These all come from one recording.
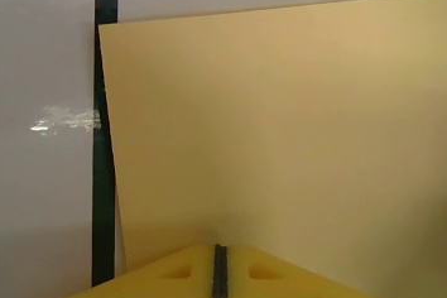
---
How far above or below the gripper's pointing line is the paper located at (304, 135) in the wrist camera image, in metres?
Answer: 0.017 metres up
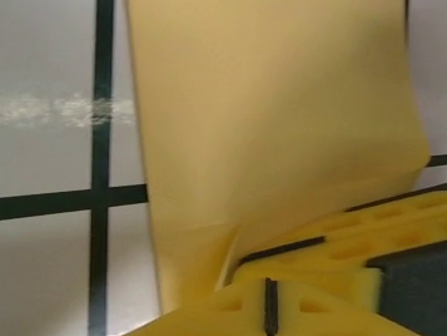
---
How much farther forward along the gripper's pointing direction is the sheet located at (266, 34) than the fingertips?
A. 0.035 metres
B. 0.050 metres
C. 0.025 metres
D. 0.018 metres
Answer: B
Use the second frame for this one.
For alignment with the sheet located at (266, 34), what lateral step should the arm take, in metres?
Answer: 0.001 metres left
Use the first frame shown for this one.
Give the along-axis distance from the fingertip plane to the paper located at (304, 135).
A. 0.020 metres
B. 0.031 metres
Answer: A
